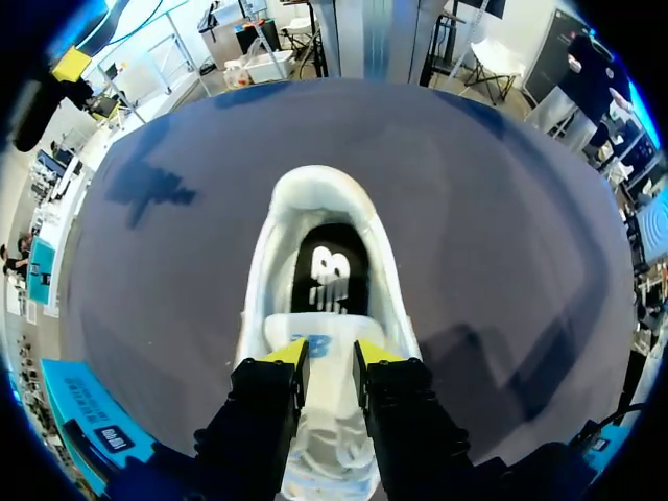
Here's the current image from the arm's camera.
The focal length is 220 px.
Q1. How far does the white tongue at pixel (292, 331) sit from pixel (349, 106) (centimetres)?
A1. 30.8 centimetres

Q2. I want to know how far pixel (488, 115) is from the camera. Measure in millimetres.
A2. 261 millimetres

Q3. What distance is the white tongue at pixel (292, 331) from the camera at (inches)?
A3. 4.6 inches

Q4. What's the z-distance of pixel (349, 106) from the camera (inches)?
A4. 10.7 inches

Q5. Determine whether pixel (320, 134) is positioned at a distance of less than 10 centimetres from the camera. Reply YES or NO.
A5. NO

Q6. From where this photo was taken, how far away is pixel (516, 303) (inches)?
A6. 7.0 inches

